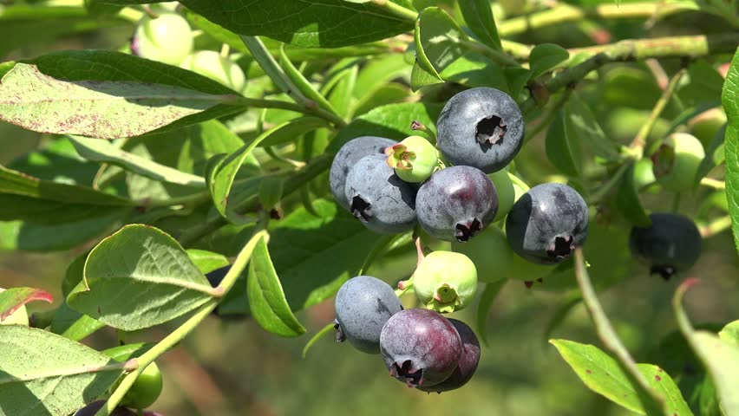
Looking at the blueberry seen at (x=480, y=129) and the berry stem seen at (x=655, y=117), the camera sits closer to the blueberry.
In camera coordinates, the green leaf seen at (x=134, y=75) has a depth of 0.228 m.
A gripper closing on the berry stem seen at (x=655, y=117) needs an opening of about 0.002 m.
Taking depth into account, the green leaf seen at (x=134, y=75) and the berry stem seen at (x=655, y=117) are 0.117 m apart.
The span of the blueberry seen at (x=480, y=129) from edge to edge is 0.013 m.
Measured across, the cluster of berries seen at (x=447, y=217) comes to 0.047 m.
